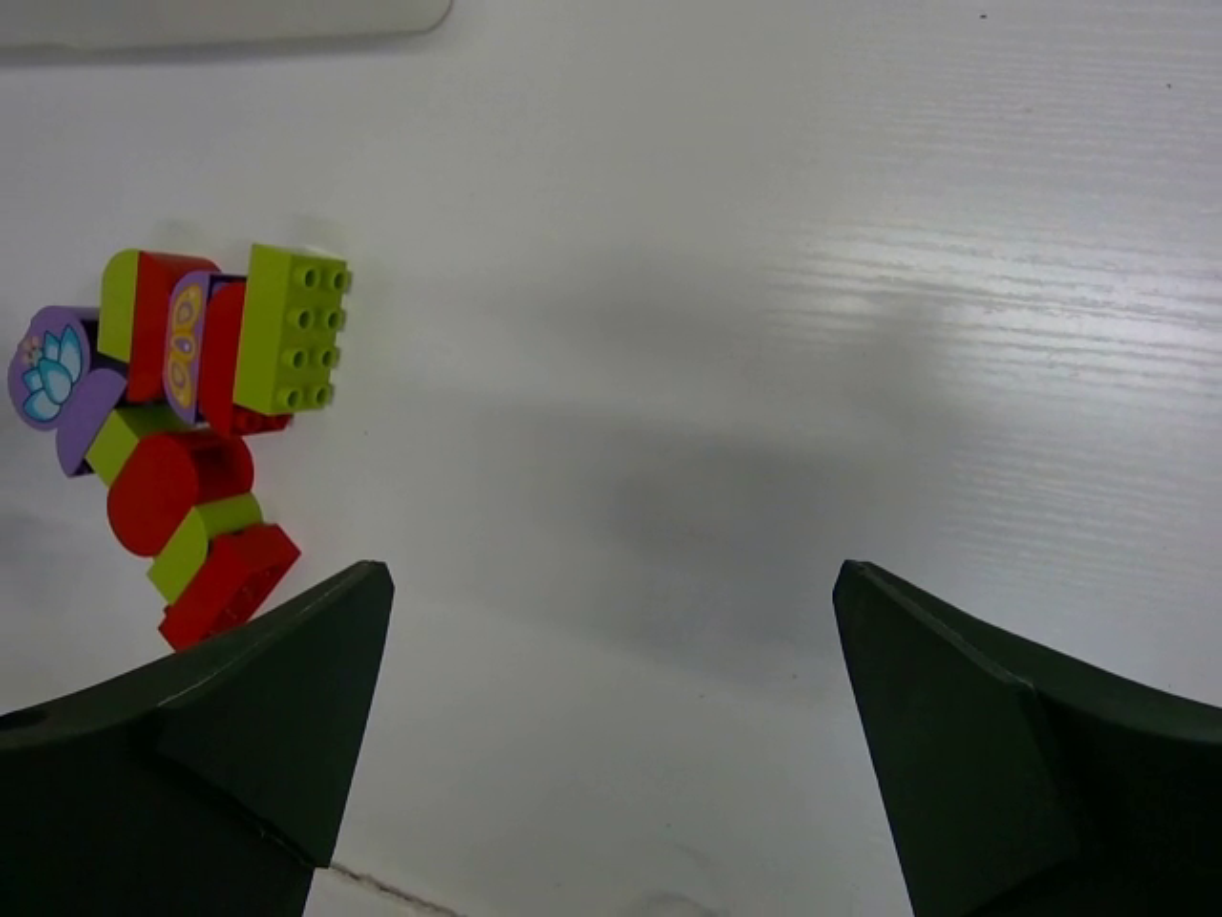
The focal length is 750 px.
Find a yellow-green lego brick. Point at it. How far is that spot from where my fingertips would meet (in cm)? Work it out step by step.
Where the fingertips would meet: pixel (610, 577), depth ≈ 14.9 cm
Yellow-green lego brick: pixel (294, 287), depth ≈ 28.4 cm
Forward = object depth − fingertip depth = 28.4 − 14.9 = 13.5 cm
Right of the fingertips ≈ -12.3 cm
Down from the fingertips ≈ -9.0 cm
Total distance = √(forward² + right² + down²) = √(13.5² + (-12.3)² + (-9.0)²) = 20.4 cm
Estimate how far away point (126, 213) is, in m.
0.34
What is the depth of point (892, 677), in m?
0.12
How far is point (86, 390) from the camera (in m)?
0.32
